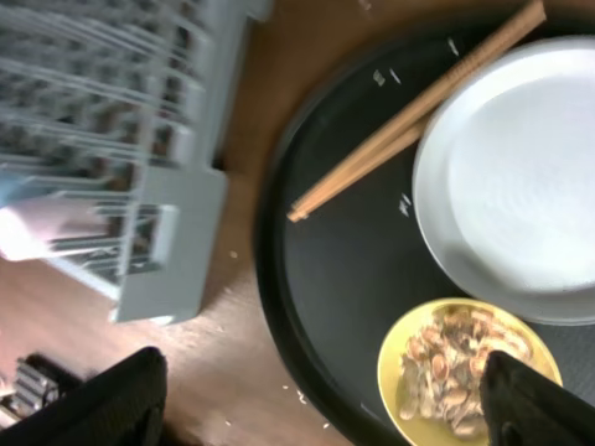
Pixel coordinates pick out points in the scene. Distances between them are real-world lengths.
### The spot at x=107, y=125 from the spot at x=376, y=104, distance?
12.6 inches

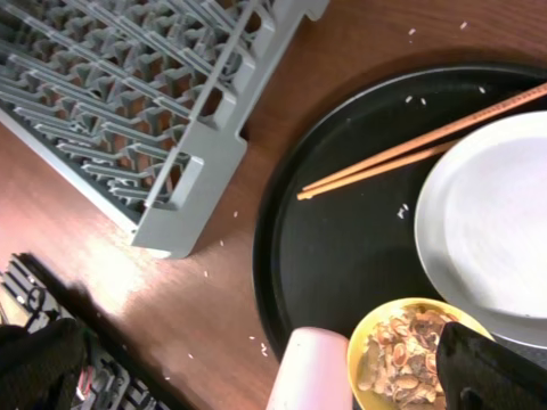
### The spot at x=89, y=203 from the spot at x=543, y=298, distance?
21.3 inches

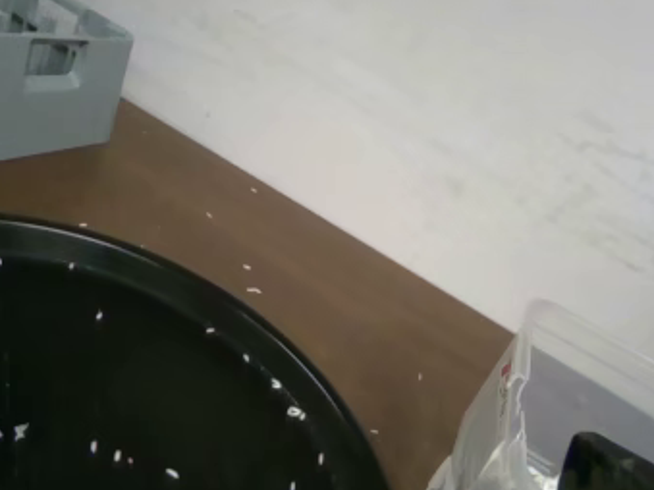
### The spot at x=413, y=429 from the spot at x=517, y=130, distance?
11.5 inches

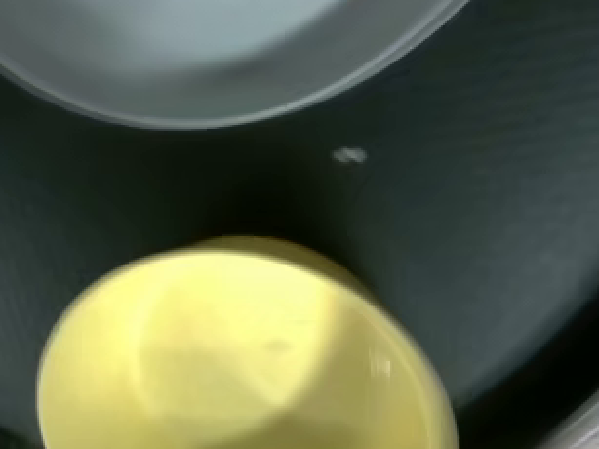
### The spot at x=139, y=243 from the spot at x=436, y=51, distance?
4.4 inches

